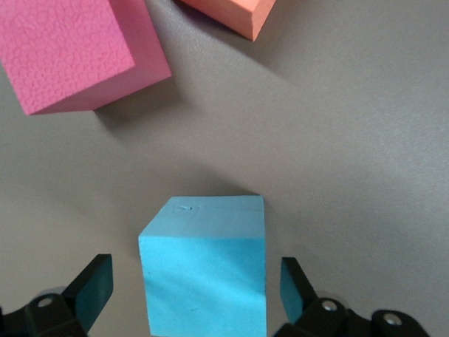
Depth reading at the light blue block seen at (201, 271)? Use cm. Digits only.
13.4
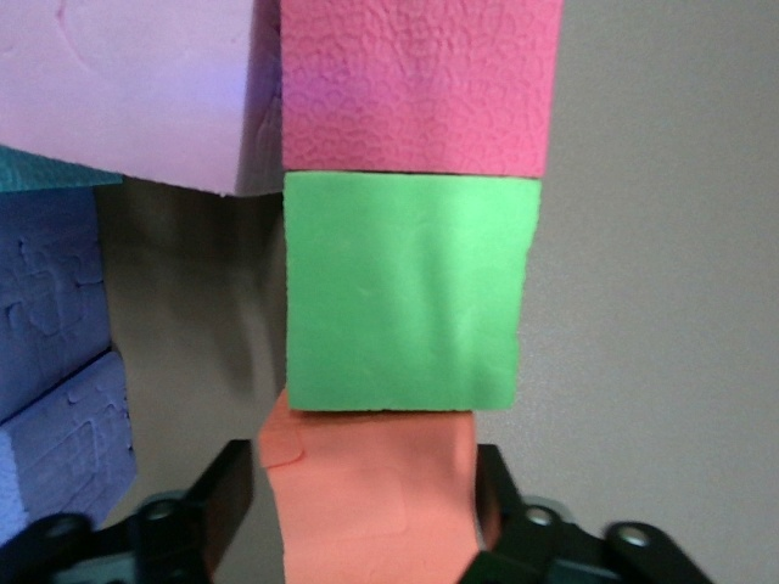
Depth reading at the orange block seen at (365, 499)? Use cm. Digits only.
13.1
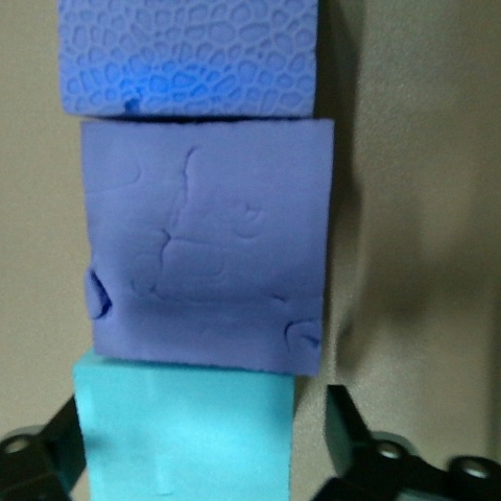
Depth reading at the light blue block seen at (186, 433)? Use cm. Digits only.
11.0
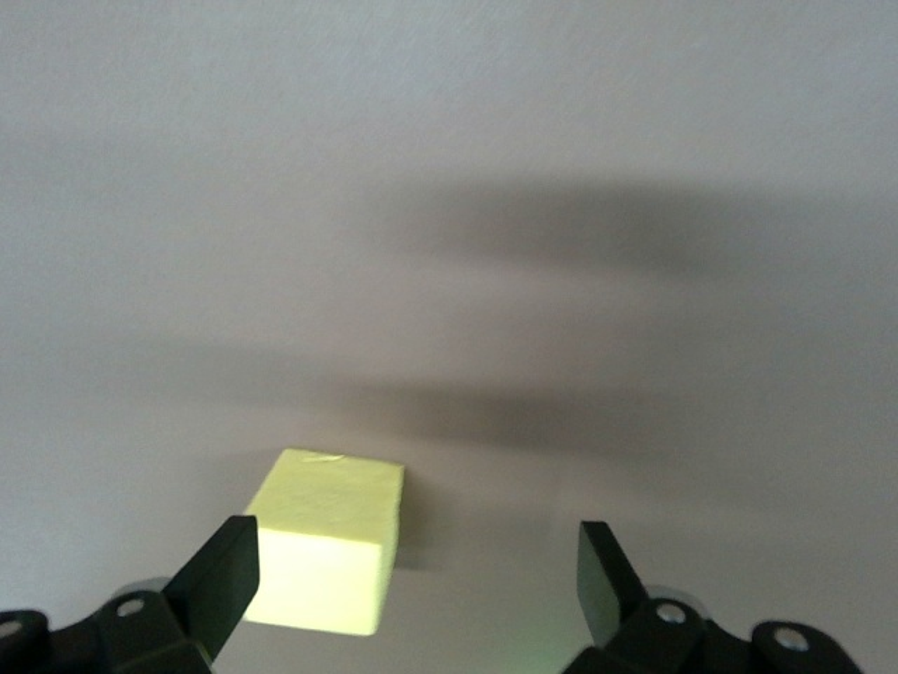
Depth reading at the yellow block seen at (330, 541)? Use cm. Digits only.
22.9
